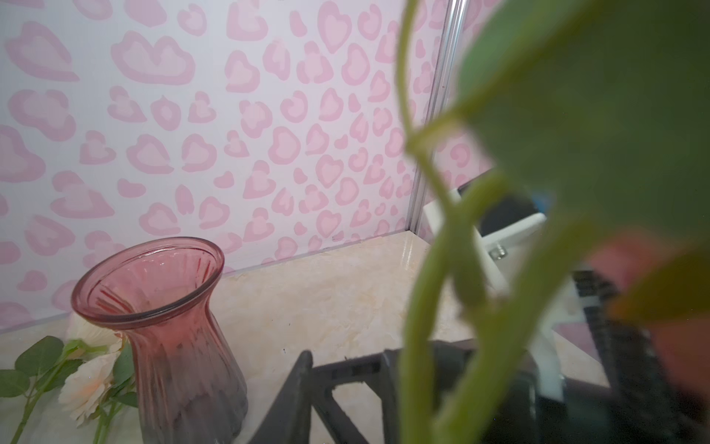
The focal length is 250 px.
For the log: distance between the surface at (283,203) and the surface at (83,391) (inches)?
15.5 inches

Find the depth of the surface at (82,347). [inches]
13.4 inches

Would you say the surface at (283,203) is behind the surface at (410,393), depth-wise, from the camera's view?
yep

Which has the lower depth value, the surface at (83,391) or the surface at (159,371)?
the surface at (159,371)

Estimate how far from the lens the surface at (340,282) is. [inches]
21.2 inches

